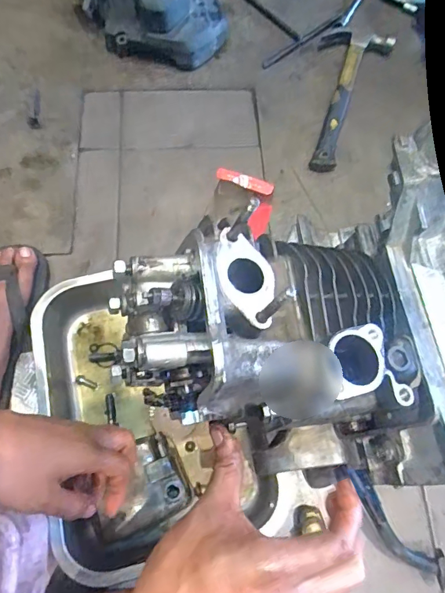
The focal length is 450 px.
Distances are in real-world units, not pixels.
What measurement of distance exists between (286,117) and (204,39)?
0.195 metres

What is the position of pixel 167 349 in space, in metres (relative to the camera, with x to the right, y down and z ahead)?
(-0.029, 0.028, 0.239)

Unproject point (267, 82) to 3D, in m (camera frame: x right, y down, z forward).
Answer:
(0.082, -0.391, 0.821)

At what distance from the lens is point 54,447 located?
1.113 feet

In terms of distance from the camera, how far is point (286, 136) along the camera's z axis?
2.487ft

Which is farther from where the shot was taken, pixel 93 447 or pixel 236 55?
pixel 236 55

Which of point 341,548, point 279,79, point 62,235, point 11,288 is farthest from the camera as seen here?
point 279,79

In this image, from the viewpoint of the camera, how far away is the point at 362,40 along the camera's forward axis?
2.744ft

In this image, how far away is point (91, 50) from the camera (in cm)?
78.8

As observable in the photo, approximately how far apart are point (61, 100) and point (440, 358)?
0.708m

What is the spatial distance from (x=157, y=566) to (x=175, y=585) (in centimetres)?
1.7

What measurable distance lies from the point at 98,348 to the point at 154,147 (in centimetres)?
33.1

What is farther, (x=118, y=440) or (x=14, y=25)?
(x=14, y=25)

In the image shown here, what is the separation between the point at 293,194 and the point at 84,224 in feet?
1.096

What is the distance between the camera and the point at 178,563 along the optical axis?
263mm

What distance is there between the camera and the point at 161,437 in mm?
589

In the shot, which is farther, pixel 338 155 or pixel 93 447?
pixel 338 155

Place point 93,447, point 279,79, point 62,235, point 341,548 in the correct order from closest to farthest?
point 341,548 < point 93,447 < point 62,235 < point 279,79

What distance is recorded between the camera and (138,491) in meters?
0.530

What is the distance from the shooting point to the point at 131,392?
24.31 inches

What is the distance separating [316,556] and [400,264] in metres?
0.187

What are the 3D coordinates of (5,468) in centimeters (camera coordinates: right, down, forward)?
(-15.4, 12.2, 31.9)

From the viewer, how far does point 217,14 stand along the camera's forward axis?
0.816 meters
